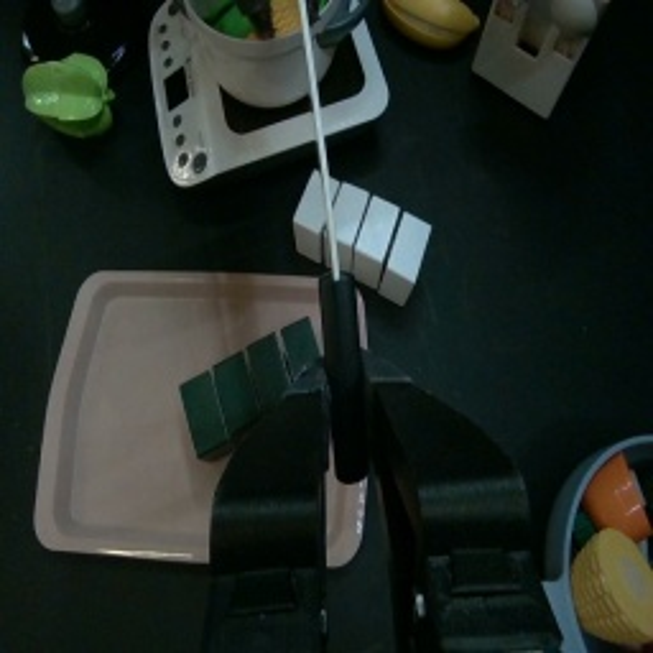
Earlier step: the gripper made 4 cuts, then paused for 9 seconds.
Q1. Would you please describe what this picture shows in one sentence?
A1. A black gripper holds a thin-bladed tool by its black handle above a dark table with a pink tray, green and white blocks, toy food and a white pot on a scale-like or stove-like base.

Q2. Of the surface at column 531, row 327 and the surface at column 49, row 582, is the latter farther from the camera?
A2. nope

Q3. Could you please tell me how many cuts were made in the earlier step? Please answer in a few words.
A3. 4 cuts

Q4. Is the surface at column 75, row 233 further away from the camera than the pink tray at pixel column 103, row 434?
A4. yep

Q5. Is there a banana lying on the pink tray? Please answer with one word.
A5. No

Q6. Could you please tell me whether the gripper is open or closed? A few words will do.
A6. Closed around a black handle

